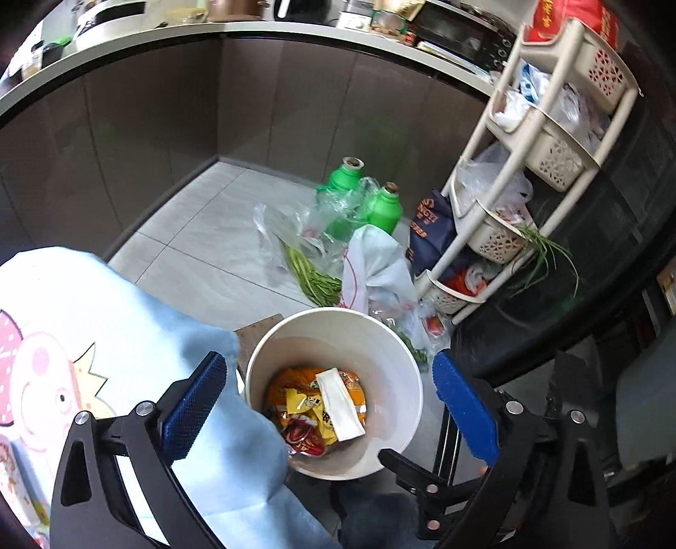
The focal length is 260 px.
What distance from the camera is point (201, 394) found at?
85 mm

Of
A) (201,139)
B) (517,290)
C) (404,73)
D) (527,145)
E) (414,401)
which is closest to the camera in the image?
(414,401)

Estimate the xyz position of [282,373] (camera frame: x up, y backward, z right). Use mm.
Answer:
(-144, -395, -80)

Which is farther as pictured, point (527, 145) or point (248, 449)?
point (527, 145)

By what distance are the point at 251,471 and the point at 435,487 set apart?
0.380 ft

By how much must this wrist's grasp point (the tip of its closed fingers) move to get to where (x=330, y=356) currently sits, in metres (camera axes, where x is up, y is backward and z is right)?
(-0.077, -0.264, -0.003)

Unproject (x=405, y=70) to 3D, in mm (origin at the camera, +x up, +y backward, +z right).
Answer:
(782, -684, 269)

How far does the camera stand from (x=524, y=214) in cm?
62.3

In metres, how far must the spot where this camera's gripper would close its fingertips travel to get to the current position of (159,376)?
0.12

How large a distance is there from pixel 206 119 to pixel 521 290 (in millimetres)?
1431

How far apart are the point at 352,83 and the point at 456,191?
58.0 centimetres

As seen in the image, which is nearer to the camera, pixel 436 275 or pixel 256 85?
pixel 436 275

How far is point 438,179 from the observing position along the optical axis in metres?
0.99

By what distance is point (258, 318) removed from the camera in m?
0.79

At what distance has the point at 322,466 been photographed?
0.889 ft

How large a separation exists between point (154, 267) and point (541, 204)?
1.27 meters

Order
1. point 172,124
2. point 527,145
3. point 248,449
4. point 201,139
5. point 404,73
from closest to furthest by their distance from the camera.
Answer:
point 248,449
point 527,145
point 404,73
point 172,124
point 201,139

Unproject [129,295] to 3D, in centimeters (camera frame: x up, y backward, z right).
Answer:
(-0.9, -16.0, -16.2)

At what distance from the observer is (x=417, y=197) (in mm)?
1096

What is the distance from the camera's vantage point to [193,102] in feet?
2.64

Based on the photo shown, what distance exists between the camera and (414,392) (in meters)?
0.28

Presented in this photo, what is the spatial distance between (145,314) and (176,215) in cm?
101.8

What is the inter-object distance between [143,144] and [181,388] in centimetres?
105.1

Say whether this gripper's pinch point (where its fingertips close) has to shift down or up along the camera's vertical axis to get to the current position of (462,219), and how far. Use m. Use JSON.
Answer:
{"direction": "up", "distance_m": 0.210}

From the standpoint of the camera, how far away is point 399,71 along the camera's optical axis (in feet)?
2.28

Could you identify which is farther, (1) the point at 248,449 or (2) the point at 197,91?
(2) the point at 197,91

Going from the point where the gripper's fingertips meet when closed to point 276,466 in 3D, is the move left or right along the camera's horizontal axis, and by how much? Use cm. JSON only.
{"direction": "left", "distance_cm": 3.7}
